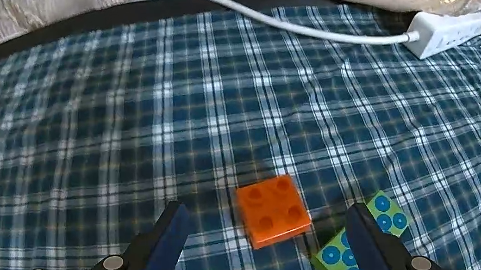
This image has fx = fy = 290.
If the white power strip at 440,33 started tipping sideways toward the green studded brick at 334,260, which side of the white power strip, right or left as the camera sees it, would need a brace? left
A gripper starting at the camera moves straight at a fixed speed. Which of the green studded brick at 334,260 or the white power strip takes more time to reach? the white power strip
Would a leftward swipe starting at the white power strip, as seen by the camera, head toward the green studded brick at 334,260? yes
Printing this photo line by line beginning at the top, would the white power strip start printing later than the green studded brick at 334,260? no
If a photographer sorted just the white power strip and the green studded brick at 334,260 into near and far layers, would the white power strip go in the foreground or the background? the background
